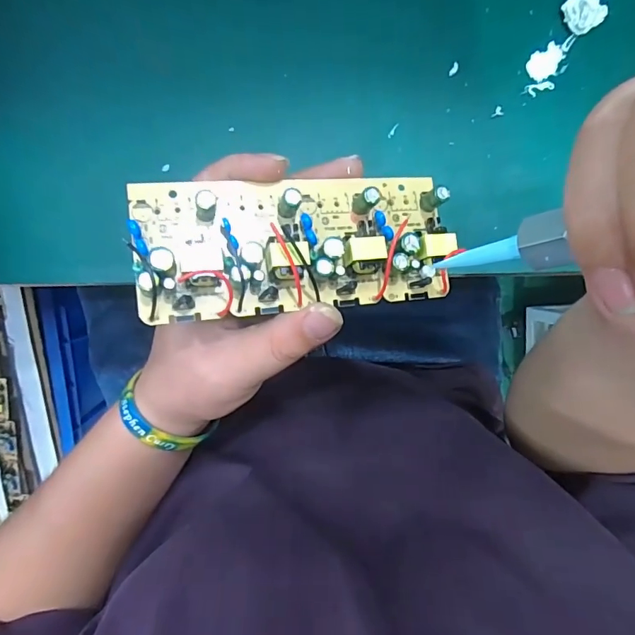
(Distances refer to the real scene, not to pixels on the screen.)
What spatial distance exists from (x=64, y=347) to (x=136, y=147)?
456 millimetres

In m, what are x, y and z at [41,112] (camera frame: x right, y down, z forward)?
(-0.176, -0.130, 0.288)

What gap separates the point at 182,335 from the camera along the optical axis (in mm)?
207

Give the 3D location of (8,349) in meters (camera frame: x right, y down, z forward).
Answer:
(-0.444, 0.046, 0.653)

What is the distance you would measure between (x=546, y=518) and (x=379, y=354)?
0.194 meters

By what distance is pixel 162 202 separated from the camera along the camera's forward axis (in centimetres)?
18.6

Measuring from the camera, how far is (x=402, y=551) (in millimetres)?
219

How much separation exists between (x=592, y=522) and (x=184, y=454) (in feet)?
0.747

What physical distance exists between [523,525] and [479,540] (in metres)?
0.025

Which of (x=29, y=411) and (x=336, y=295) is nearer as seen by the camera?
(x=336, y=295)

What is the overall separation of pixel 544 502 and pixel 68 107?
0.374 meters

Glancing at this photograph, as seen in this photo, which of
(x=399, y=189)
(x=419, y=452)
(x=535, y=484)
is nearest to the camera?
(x=399, y=189)

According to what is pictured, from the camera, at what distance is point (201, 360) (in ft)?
0.681

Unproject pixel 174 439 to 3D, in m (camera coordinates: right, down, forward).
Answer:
(-0.076, 0.065, 0.240)

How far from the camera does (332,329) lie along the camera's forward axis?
19.5 cm

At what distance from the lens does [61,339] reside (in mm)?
677

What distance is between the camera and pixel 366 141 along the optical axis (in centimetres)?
27.5

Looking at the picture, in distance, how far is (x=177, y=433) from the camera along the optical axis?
23.7 cm

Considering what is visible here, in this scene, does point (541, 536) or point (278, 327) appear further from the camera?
point (541, 536)

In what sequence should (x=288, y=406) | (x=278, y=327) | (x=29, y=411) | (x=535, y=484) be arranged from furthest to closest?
1. (x=29, y=411)
2. (x=288, y=406)
3. (x=535, y=484)
4. (x=278, y=327)

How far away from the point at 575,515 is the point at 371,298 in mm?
152

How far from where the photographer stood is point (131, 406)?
238 millimetres

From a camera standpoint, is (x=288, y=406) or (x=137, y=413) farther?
(x=288, y=406)
